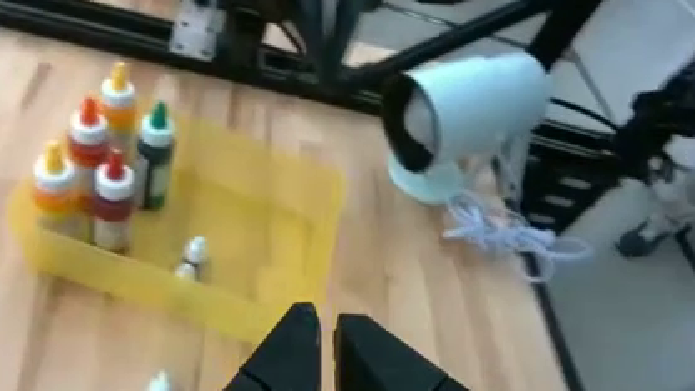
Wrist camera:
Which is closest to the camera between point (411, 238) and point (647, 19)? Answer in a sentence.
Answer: Comparing point (411, 238) with point (647, 19), the nearer to the camera is point (411, 238).
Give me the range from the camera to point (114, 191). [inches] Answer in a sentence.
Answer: Relative to the camera, point (114, 191) sits at a depth of 15.5 inches.
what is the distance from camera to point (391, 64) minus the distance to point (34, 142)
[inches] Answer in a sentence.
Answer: The front-to-back separation from point (34, 142) back to point (391, 64) is 7.5 inches.
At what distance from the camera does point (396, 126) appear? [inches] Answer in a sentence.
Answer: The camera sees point (396, 126) at a depth of 24.7 inches.
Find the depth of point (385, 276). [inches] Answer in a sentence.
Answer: Point (385, 276) sits 22.1 inches from the camera.
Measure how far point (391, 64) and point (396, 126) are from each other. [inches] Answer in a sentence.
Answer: Point (391, 64) and point (396, 126) are 4.4 inches apart.
